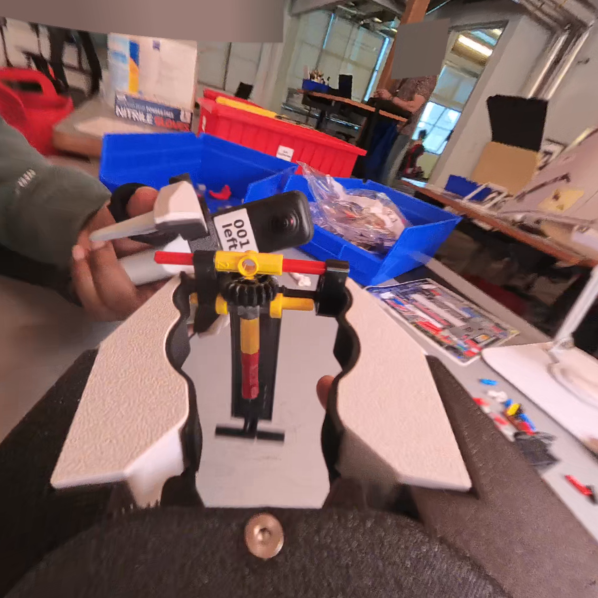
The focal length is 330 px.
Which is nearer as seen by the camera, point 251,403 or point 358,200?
point 251,403

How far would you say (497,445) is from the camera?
0.071 metres

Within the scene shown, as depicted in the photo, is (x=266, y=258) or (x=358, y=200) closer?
(x=266, y=258)

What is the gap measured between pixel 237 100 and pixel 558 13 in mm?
4631

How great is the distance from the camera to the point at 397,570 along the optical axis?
4.7cm

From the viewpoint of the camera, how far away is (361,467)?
2.74 inches

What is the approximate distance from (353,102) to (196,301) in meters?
3.450

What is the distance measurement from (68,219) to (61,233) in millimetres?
13

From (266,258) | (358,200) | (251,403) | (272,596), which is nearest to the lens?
(272,596)

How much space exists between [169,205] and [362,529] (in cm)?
12.3

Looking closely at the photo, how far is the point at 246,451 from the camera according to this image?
213 mm

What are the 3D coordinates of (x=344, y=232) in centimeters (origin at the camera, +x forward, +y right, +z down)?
(51.5, 6.5, -10.3)

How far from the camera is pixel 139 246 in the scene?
8.68 inches

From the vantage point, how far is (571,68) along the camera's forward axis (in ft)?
14.095

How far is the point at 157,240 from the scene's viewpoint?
0.199 m

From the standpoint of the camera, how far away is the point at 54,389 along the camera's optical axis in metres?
0.072

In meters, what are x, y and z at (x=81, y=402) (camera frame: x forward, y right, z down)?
(0.070, -0.051, 0.024)

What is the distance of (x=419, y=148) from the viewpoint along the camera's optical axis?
16.726 ft

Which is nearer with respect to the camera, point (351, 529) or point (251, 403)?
point (351, 529)

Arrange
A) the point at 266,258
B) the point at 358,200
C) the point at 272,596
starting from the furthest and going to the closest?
1. the point at 358,200
2. the point at 266,258
3. the point at 272,596

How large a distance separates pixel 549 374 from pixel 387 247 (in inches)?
10.51

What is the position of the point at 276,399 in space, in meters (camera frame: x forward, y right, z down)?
(0.260, -0.020, 0.081)

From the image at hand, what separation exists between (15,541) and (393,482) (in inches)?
2.58
